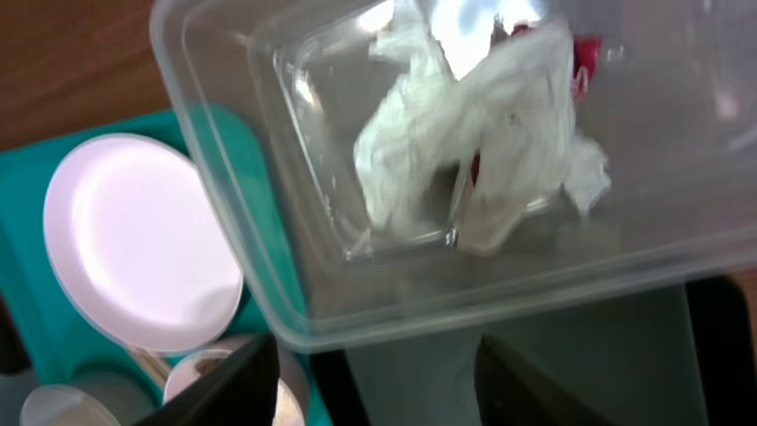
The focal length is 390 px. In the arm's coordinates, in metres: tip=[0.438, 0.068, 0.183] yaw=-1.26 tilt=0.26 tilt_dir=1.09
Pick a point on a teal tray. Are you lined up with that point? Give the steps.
Teal tray: at (69, 349)
Where the gripper would land: (424, 200)
Error right in the image ≈ -0.353 m
Error up in the image ≈ -0.173 m
Image right, in the arm's axes = (cos(yaw), sin(yaw)) = (cos(-1.26), sin(-1.26)) = (0.306, -0.952)
Image up, in the arm's axes = (-sin(yaw), cos(yaw)) = (0.952, 0.306)
Move = error right × image right + error up × image up = -0.353 × (0.306, -0.952) + (-0.173) × (0.952, 0.306) = (-0.273, 0.283) m
New position = tip + move = (0.438, 0.068) + (-0.273, 0.283) = (0.165, 0.351) m
Distance to move = √((-0.273)² + 0.283²) = 0.393 m
Lined up (within 0.02 m)? 0.393 ≥ 0.02, so no
